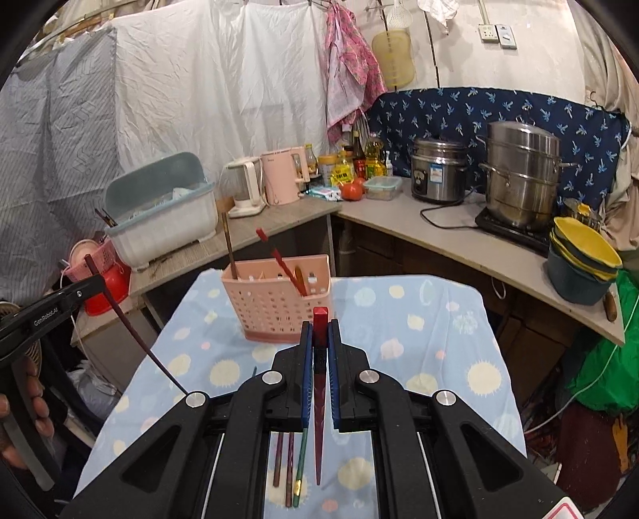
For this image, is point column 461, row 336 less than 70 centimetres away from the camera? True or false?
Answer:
true
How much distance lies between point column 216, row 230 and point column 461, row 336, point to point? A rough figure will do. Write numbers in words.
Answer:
eighty-five centimetres
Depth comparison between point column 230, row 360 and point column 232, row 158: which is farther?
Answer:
point column 232, row 158
